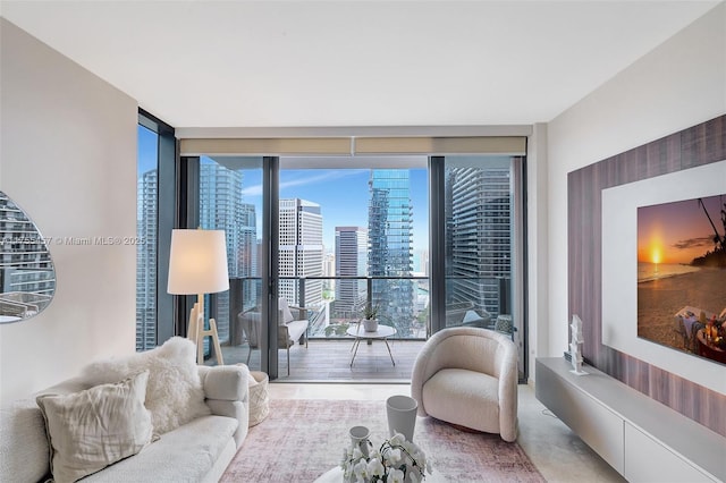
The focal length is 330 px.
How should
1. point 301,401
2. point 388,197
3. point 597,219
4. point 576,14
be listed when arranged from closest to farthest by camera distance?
point 576,14 → point 597,219 → point 301,401 → point 388,197

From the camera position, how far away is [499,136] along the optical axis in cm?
333

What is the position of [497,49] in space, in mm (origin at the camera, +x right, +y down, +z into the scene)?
(792, -1133, 1971)

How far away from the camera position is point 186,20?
5.66 ft

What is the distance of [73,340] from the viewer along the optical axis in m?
2.12

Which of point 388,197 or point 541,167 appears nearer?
point 541,167

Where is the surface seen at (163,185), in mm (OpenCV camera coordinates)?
(-1996, -563, 3352)

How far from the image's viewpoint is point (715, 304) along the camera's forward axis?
1650 mm

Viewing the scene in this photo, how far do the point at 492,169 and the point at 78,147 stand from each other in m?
3.48

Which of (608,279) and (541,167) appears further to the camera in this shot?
(541,167)

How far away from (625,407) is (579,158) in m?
1.87

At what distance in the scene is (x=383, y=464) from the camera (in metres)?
1.26

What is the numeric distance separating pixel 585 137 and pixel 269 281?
10.3 ft

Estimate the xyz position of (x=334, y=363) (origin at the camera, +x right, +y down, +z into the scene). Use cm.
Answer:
(-34, 141, 388)

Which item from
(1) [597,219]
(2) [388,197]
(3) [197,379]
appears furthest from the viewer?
(2) [388,197]

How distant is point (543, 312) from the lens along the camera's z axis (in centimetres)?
325

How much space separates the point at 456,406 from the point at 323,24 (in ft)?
8.57

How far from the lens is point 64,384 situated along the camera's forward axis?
1.74 m

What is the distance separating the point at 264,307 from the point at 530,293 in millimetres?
2740

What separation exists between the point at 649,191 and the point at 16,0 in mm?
3502

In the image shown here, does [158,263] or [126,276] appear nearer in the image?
[126,276]

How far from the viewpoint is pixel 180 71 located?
2234mm

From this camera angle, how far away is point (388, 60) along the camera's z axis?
2.09 m
